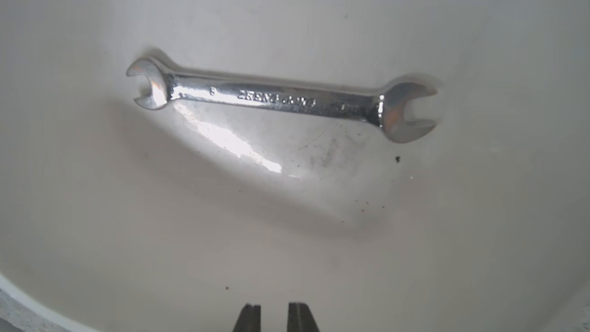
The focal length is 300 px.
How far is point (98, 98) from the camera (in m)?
0.121
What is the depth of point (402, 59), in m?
0.109
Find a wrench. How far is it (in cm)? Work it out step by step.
Location: (276, 96)
Endpoints: (148, 86), (405, 109)
Apparent span = √((405 - 148)² + (109 - 86)²) = 258 px
True span ≈ 10.2 cm
Distance = focal length × true span / apparent span = 300 × 10.2 / 258 = 11.9 cm
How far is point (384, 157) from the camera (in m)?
0.128
